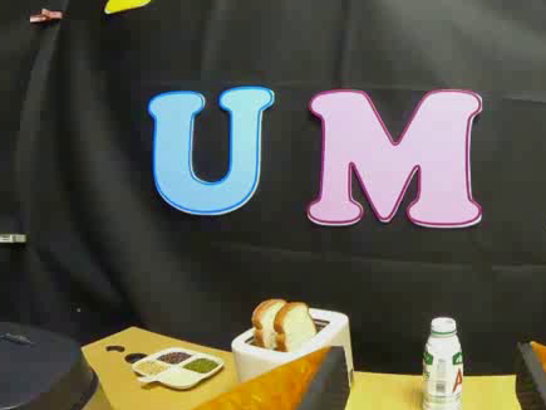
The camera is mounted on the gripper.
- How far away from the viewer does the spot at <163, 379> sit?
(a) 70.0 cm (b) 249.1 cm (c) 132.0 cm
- a
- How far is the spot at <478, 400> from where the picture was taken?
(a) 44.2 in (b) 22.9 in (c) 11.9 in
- b
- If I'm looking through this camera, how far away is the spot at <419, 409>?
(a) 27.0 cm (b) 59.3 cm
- b
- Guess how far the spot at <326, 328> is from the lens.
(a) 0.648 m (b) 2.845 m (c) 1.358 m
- a
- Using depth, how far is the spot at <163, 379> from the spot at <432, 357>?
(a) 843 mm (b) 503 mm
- b
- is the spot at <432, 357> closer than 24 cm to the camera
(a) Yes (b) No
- b
